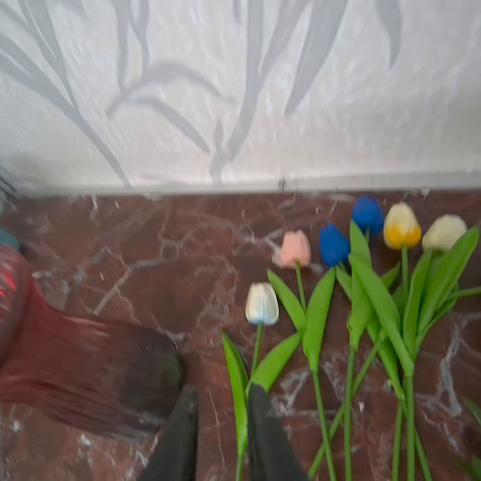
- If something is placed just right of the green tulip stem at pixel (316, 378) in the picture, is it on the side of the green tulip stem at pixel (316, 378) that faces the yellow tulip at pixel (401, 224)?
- yes
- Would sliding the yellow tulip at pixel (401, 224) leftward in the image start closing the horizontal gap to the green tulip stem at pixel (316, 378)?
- yes
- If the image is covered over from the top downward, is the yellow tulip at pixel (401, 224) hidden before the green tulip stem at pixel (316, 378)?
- yes
